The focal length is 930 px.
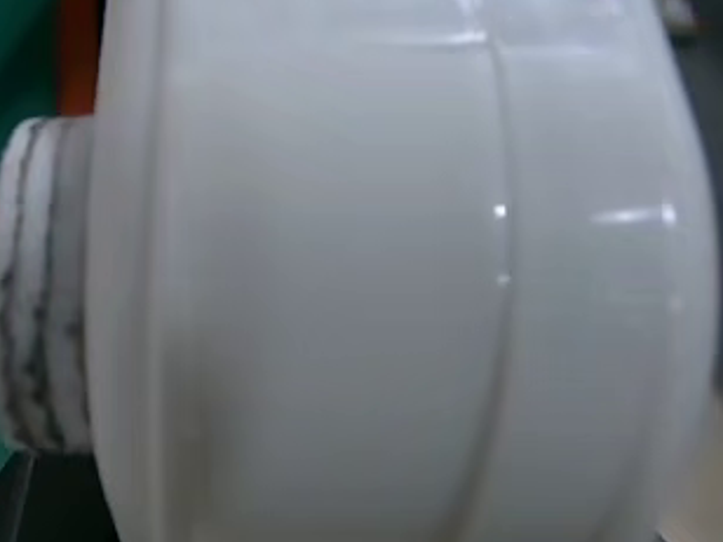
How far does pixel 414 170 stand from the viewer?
54 millimetres

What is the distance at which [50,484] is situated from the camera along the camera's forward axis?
6.5 centimetres

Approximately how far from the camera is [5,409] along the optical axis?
2.17 inches

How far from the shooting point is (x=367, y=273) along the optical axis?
5.3cm

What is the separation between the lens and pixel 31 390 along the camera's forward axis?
0.055 metres

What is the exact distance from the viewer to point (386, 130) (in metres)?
0.054

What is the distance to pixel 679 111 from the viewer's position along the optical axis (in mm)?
58

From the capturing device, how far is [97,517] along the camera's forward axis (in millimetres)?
64

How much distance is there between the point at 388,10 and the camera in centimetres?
5.6
